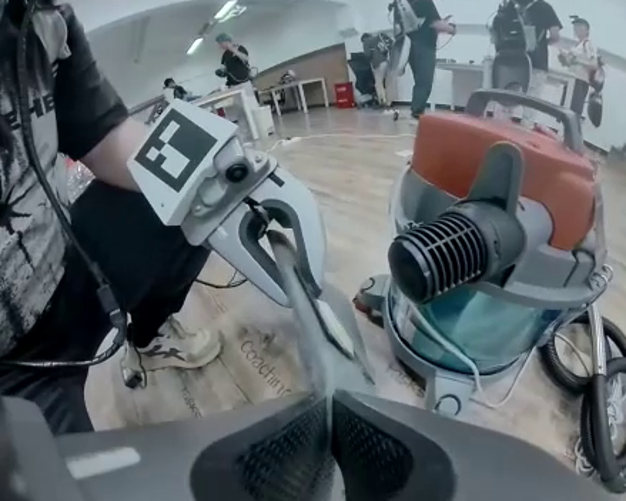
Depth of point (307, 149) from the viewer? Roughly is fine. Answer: 181 cm
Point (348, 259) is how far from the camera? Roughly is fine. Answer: 68 cm
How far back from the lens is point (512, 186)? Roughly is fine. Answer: 12 cm
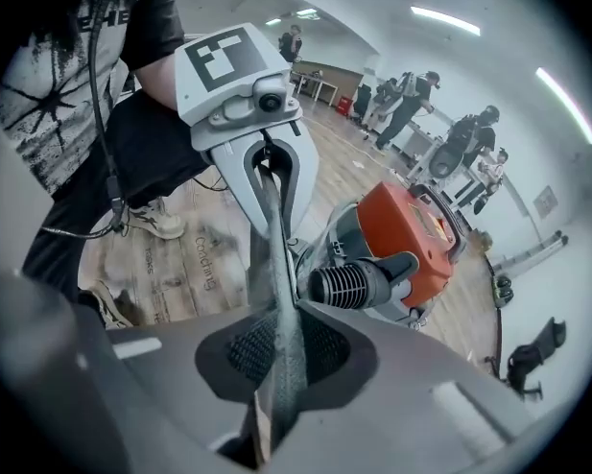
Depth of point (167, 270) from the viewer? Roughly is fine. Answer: 39 cm
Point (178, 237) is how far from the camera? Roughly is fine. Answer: 45 cm
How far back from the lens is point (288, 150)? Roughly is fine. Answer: 13 cm
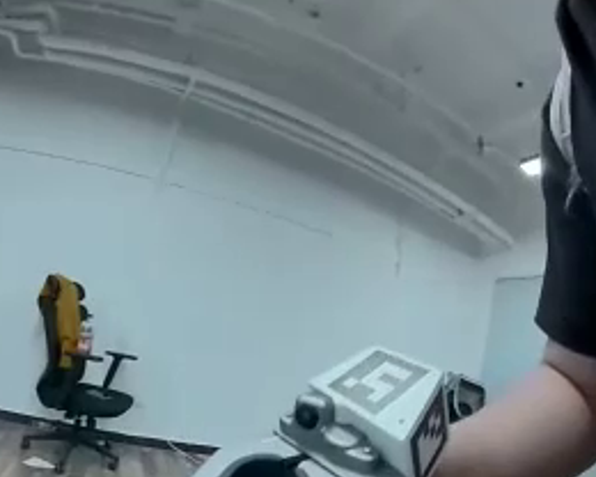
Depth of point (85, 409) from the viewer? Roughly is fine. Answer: 175 cm
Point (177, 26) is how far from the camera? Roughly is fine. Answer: 277 cm
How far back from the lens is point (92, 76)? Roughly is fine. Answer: 285 cm
